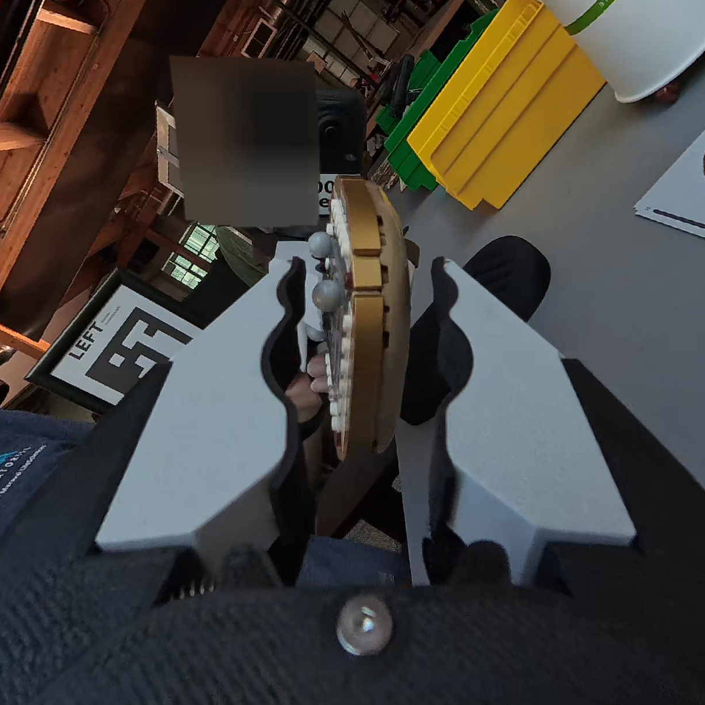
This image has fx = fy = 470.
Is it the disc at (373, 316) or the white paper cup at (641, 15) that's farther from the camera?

The white paper cup.

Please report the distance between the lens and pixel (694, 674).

52 millimetres.

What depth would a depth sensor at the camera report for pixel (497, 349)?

95 millimetres.

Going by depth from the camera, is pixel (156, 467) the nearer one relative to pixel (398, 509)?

Yes.

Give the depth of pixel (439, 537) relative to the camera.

309 millimetres.

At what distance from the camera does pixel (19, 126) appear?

4608 millimetres.

